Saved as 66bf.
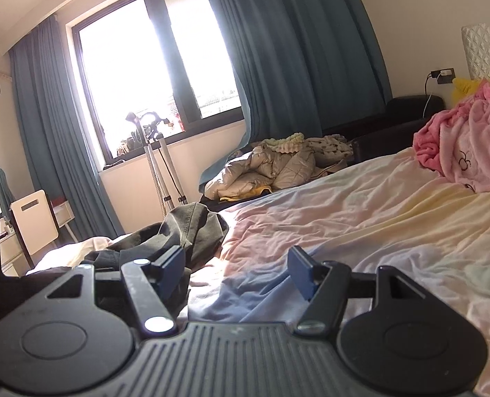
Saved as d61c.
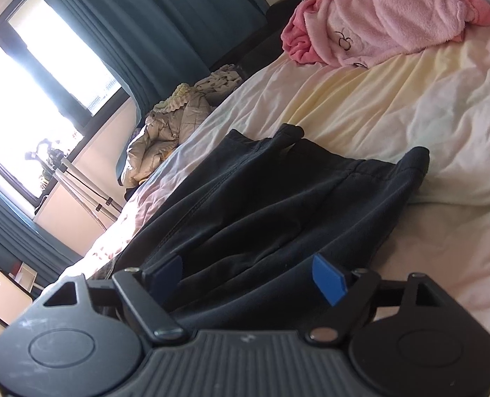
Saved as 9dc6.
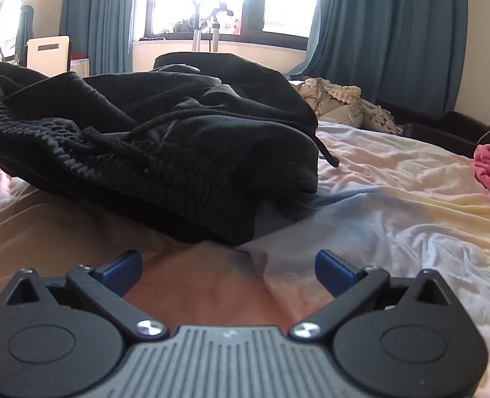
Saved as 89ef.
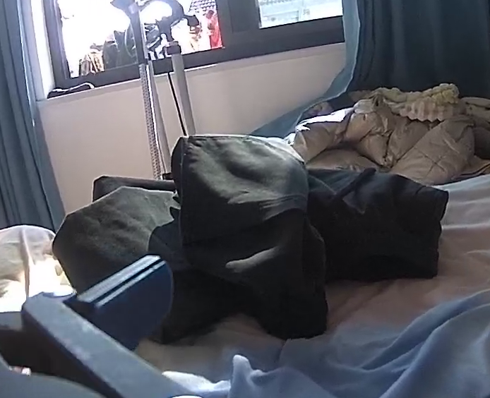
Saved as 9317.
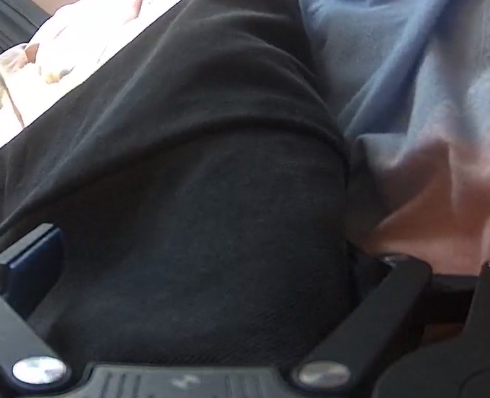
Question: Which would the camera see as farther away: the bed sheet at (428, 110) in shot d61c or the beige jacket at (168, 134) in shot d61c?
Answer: the beige jacket

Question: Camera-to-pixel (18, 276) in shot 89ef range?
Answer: 0.657 m

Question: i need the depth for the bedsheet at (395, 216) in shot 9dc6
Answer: 0.333 m

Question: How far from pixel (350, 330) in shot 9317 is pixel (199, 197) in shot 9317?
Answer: 0.067 m

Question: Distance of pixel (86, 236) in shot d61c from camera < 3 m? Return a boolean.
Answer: true

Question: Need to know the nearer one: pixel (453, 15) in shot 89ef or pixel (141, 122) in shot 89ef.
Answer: pixel (453, 15) in shot 89ef

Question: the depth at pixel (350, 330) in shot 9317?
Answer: 0.075 m

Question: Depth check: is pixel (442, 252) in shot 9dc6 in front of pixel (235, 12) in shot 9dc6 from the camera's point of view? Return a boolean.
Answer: true

